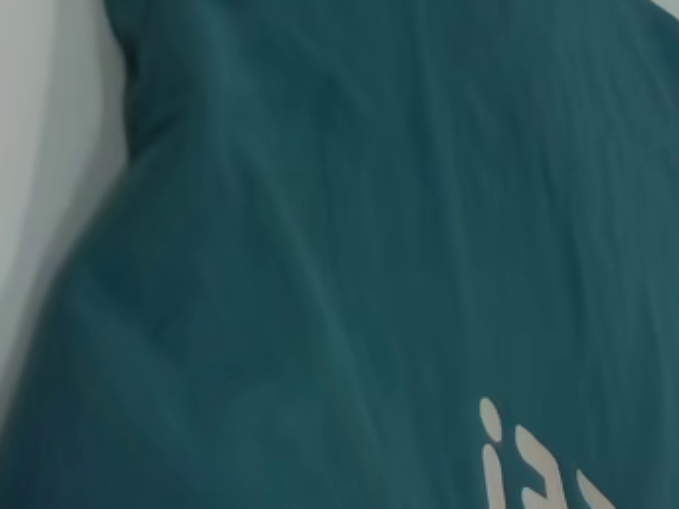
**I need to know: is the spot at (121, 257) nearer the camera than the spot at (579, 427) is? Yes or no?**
Yes

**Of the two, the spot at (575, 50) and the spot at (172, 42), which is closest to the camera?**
spot at (172, 42)

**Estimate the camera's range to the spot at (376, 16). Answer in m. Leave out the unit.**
0.392

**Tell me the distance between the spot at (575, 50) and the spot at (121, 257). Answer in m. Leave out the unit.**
0.426

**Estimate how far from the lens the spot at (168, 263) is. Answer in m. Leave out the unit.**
0.227

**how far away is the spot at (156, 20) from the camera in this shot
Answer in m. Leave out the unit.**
0.253

